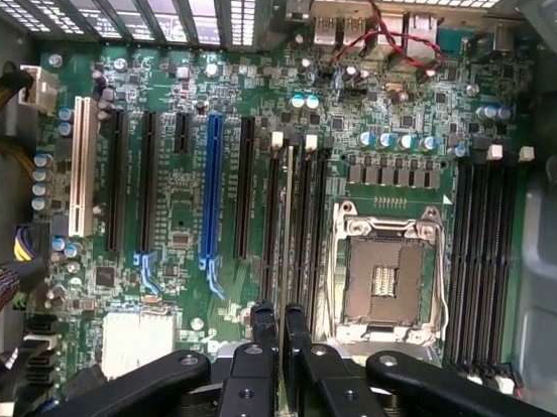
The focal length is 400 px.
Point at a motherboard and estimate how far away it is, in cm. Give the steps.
Position in the image: (213, 182)
Endpoints: (35, 213), (458, 197)
Span in the image = √((458 - 35)² + (213 - 197)²) = 423 px
True span ≈ 27.6 cm
Depth = focal length · true span / span in the image = 400 · 27.6 / 423 = 26.1 cm
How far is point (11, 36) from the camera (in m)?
0.233
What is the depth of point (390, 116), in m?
0.257
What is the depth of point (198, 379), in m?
0.098
